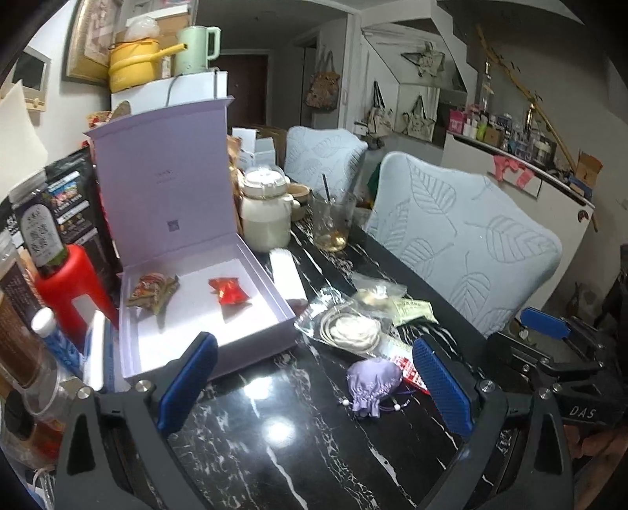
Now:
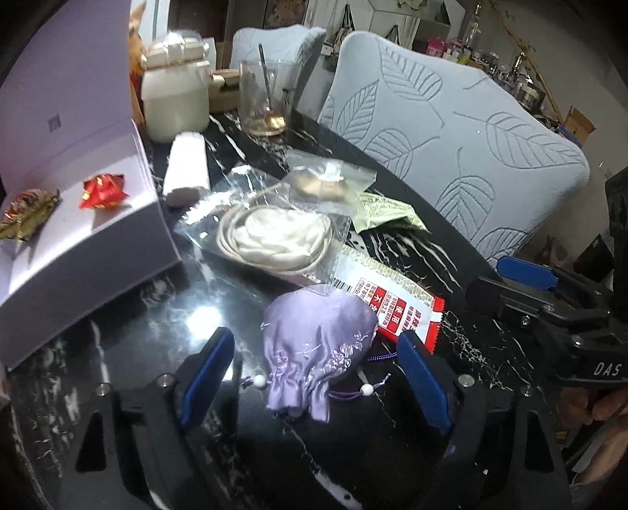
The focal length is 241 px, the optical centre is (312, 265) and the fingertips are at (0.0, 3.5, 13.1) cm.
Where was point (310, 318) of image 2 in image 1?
[372, 371]
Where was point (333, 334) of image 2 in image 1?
[382, 378]
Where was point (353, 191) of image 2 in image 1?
[392, 301]
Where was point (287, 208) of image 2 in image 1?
[356, 315]
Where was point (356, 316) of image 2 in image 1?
[392, 371]
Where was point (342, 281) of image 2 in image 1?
[386, 355]
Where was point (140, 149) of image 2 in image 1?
[259, 268]
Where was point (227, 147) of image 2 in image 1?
[308, 262]
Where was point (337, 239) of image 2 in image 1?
[384, 332]
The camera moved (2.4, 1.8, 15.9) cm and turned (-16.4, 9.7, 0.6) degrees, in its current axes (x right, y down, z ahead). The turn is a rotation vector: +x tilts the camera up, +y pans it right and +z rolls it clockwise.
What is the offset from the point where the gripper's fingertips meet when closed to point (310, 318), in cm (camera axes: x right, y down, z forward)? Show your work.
Match in image 1: (372, 371)
Lens distortion: too large to triangulate
Depth by eye ≈ 11.6 cm
Right of the camera = (x - centre x) × depth / focal length = (310 - 312) × 11.6 / 241 = -0.1 cm
Down from the camera = (y - centre y) × depth / focal length = (318 - 265) × 11.6 / 241 = 2.6 cm
From the fingertips = (right, down, depth) - fingertips = (-0.1, 2.6, 11.6) - (0.0, 3.5, 13.1) = (-0.1, -0.9, -1.5) cm
Would closing now pinch that exact spot? maybe
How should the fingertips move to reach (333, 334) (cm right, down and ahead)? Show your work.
Match in image 1: (382, 378)
Lens distortion: too large to triangulate
Depth by eye ≈ 11.1 cm
Right of the camera = (x - centre x) × depth / focal length = (333 - 312) × 11.1 / 241 = 1.0 cm
Down from the camera = (y - centre y) × depth / focal length = (334 - 265) × 11.1 / 241 = 3.2 cm
From the fingertips = (right, down, depth) - fingertips = (1.0, 3.2, 11.1) - (0.0, 3.5, 13.1) = (1.0, -0.3, -2.0) cm
Would closing now pinch that exact spot? yes
